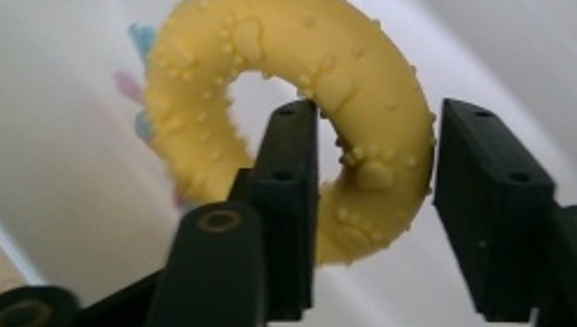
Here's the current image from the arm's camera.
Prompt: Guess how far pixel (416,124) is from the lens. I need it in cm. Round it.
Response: 9

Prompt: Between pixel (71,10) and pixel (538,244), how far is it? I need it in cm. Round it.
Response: 22

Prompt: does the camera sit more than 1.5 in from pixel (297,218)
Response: yes

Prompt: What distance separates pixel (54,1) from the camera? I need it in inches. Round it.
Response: 9

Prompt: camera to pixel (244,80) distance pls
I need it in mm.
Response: 229

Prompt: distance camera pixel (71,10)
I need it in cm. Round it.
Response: 23

